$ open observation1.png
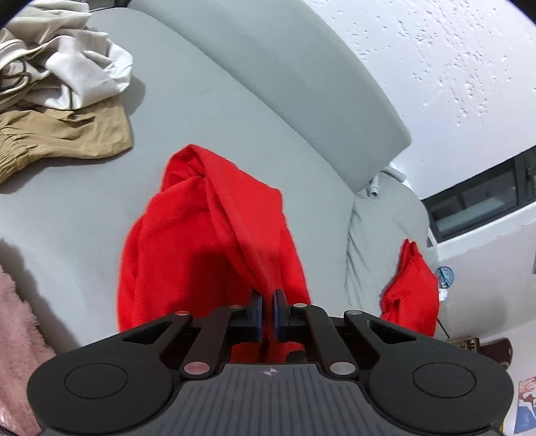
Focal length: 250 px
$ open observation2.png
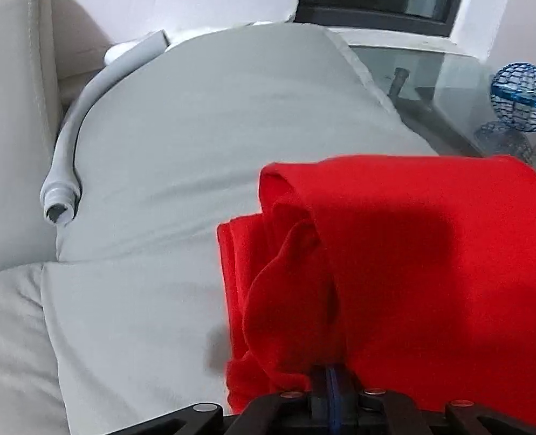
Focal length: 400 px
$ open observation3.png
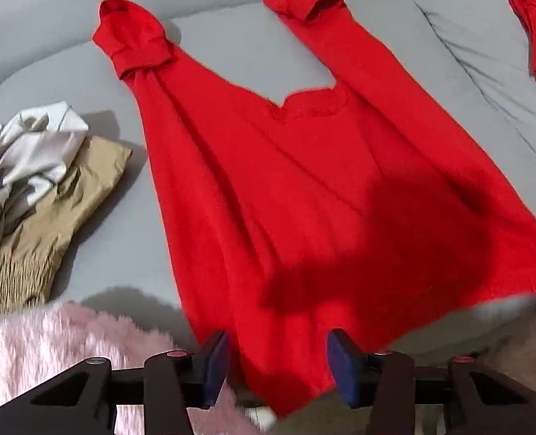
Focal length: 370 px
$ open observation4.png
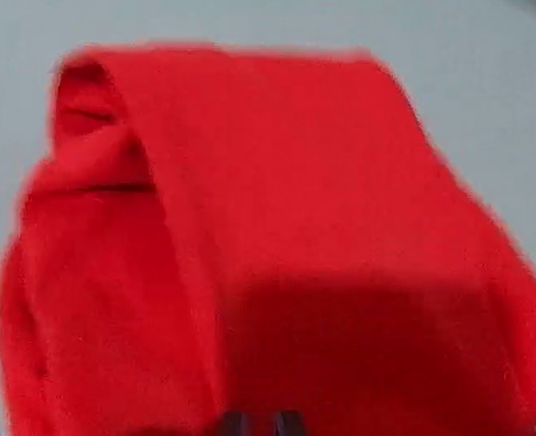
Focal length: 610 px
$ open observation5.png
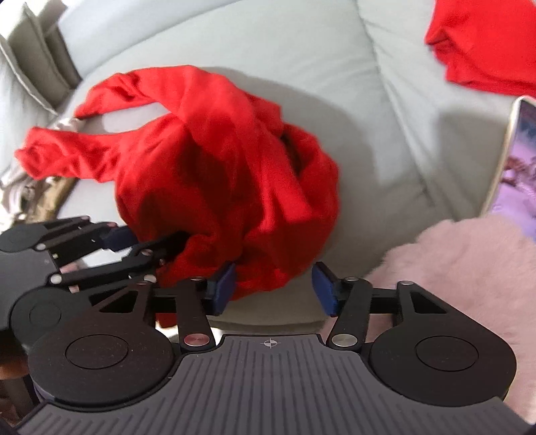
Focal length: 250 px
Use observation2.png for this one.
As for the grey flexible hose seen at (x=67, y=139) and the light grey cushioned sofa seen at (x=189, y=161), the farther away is the grey flexible hose.
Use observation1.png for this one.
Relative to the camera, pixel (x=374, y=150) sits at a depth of 25 inches.
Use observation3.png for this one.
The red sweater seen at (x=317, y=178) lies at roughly 12 inches from the camera.
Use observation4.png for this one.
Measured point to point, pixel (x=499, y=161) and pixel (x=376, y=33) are 5 inches apart.
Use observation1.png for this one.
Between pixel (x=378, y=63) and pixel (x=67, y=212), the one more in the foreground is pixel (x=67, y=212).
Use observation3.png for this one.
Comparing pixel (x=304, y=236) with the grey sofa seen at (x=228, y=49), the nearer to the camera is pixel (x=304, y=236).
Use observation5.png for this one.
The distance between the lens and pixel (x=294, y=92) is 12 inches.
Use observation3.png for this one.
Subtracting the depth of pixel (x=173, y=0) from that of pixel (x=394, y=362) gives -19 inches.
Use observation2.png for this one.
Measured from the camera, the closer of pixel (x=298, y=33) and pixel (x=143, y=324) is pixel (x=143, y=324).
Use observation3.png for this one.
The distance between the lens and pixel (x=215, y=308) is 10 inches.
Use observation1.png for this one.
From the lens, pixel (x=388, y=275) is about 19 inches away.
